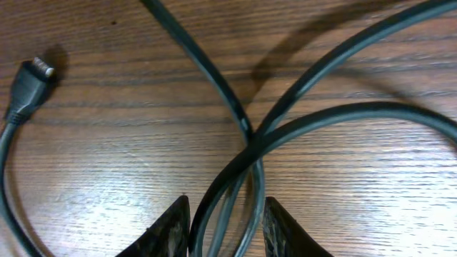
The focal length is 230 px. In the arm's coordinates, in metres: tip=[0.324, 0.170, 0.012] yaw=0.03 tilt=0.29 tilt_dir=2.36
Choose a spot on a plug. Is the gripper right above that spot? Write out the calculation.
Plug: pixel (32, 85)
Where the gripper would land: (234, 189)
Error right in the image ≈ -0.106 m
Error up in the image ≈ 0.049 m
Image right, in the arm's axes = (cos(yaw), sin(yaw)) = (cos(0.03), sin(0.03)) = (1.000, 0.030)
Image up, in the arm's axes = (-sin(yaw), cos(yaw)) = (-0.030, 1.000)
Move = error right × image right + error up × image up = -0.106 × (1.000, 0.030) + 0.049 × (-0.030, 1.000) = (-0.107, 0.046) m
Target = tip + move = (0.324, 0.170) + (-0.107, 0.046) = (0.217, 0.216) m
Distance to move = √((-0.107)² + 0.046²) = 0.116 m
Lined up (within 0.02 m)? 0.116 ≥ 0.02, so no
